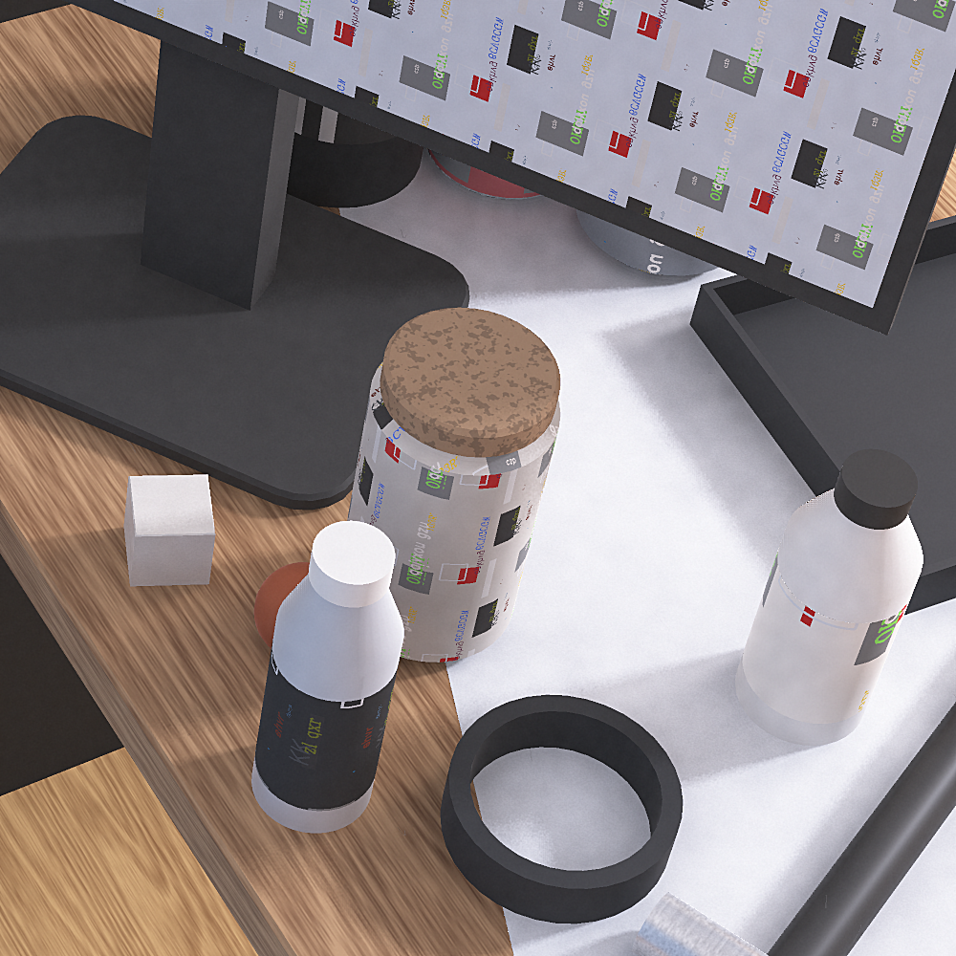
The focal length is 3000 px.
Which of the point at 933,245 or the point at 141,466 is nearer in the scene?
the point at 141,466

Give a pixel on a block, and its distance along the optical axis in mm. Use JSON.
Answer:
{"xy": [169, 530], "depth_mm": 1215}

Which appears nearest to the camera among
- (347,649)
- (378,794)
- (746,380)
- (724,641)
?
(347,649)

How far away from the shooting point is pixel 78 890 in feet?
7.040

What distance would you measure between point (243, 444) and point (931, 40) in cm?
36.1

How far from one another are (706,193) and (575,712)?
0.695 feet

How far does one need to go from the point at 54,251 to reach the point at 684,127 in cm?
33.0

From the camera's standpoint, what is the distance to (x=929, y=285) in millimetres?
1424

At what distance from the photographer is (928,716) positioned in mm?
1251

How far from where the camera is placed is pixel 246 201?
129.1 centimetres

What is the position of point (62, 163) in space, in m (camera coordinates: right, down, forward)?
(-0.191, -0.145, 1.381)

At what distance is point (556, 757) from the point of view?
120.8 cm

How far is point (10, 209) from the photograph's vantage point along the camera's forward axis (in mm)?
1356

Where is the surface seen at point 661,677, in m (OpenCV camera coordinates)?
(0.076, 0.083, 1.244)

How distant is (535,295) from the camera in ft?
4.541

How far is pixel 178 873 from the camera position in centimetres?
216.8

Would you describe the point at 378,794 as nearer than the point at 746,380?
Yes

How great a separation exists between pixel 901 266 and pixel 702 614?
19.2 cm
